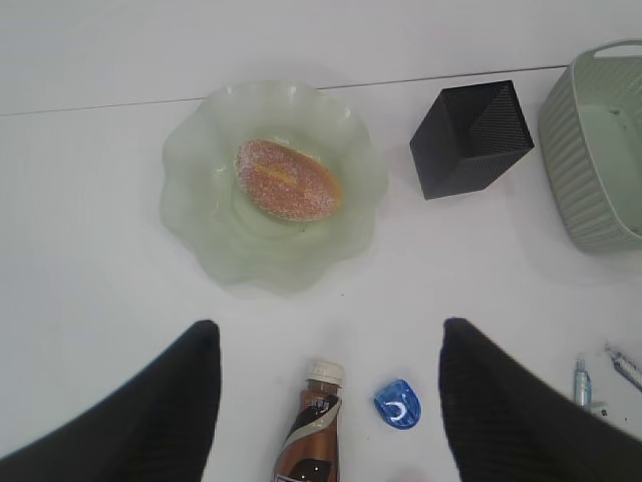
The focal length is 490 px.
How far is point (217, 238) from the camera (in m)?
0.485
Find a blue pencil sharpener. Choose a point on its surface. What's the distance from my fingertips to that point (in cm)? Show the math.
Where the fingertips would meet: at (331, 354), depth ≈ 12.0 cm
Blue pencil sharpener: at (398, 402), depth ≈ 45.8 cm
Forward = object depth − fingertip depth = 45.8 − 12.0 = 33.8 cm
Right of the fingertips ≈ 6.9 cm
Down from the fingertips ≈ 13.2 cm
Total distance = √(forward² + right² + down²) = √(33.8² + 6.9² + 13.2²) = 36.9 cm
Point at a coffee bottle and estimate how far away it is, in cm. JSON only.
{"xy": [314, 438], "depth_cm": 41.5}
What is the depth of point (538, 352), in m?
0.505
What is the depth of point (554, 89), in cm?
53.8
